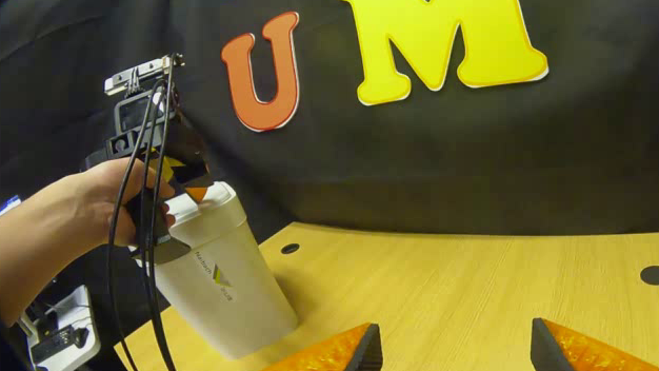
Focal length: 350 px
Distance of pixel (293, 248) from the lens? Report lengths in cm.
Somewhere near 84.7 cm.
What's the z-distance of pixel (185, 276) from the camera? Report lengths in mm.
447 mm or so.
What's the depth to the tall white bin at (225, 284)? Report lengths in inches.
It's roughly 18.8 in from the lens.
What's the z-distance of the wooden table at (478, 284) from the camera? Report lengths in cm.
It's 50.6 cm away.
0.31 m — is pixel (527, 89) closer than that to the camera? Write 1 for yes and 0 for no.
0
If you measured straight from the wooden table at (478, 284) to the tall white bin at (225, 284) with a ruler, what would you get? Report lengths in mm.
Roughly 408 mm in a straight line.
